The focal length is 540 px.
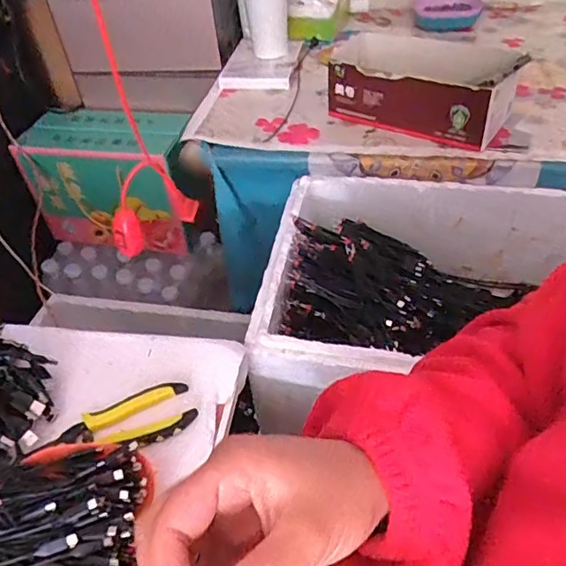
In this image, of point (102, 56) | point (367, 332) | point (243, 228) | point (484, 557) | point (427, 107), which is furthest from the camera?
point (102, 56)

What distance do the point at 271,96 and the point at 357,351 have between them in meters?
0.513

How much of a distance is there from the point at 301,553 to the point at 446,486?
0.263 feet

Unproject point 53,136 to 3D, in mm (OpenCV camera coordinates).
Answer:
(-440, -281, 1027)

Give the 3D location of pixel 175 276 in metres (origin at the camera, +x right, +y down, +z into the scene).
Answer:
(-0.218, -0.012, 1.091)

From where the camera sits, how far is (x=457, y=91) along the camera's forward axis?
0.711 meters

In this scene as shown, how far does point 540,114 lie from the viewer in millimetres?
808

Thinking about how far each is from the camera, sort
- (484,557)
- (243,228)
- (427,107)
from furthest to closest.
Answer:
(243,228)
(427,107)
(484,557)

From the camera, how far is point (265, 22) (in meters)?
0.972

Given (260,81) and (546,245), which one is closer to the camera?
(546,245)

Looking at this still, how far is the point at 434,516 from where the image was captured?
0.865 feet

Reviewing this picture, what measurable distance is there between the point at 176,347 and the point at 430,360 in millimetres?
311

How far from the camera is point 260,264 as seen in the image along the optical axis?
93.8 centimetres

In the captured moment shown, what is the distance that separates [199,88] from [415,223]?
49.9 cm

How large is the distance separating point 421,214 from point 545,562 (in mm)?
618

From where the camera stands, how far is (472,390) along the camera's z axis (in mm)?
323

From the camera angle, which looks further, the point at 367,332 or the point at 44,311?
the point at 44,311

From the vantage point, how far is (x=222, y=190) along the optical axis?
0.852m

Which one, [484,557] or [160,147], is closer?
[484,557]

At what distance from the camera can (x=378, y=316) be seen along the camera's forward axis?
2.093 ft

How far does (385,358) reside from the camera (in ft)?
1.874

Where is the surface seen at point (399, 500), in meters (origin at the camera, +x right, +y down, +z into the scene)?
(0.057, 0.106, 0.266)

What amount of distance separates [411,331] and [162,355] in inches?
11.29
